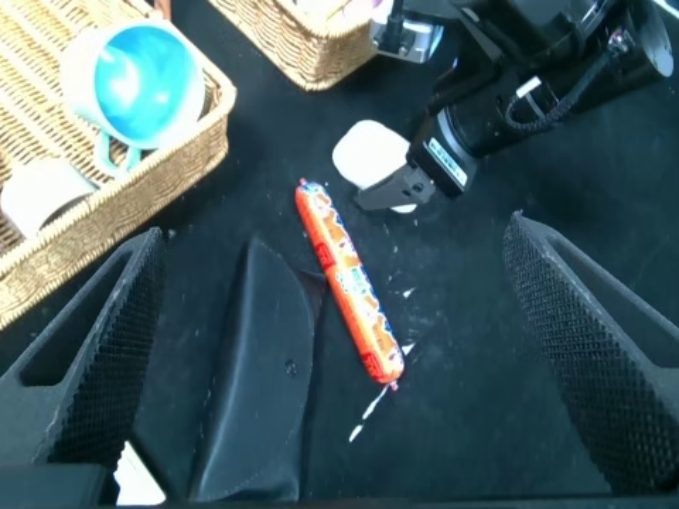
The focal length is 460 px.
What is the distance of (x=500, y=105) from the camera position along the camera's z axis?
299 millimetres

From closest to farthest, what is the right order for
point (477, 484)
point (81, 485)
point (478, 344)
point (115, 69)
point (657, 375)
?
point (81, 485), point (657, 375), point (115, 69), point (477, 484), point (478, 344)

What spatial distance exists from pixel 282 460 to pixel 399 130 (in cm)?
30.6

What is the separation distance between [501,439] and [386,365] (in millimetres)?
107

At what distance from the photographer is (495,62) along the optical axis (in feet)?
0.94

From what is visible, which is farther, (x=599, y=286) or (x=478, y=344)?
(x=478, y=344)

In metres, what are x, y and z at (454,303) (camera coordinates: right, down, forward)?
(0.093, 0.040, 0.383)

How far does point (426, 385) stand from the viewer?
1.144 feet

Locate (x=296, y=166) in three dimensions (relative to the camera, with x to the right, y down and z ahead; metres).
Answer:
(-0.038, -0.077, 0.395)

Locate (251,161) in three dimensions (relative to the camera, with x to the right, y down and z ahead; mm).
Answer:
(-76, -79, 385)

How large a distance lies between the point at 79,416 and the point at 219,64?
40.9cm

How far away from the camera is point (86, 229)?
11.21 inches

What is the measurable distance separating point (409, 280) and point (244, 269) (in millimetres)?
142

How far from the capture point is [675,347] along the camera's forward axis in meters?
0.09

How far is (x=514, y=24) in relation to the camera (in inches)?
10.28

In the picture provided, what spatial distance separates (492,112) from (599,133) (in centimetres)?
28.0

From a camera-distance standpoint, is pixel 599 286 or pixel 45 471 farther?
pixel 599 286

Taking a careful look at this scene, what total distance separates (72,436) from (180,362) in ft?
0.83

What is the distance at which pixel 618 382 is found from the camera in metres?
0.09

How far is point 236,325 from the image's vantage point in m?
0.29

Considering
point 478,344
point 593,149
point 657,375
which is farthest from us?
point 593,149

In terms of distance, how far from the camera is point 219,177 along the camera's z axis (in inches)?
14.64

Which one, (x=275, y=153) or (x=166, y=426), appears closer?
(x=166, y=426)
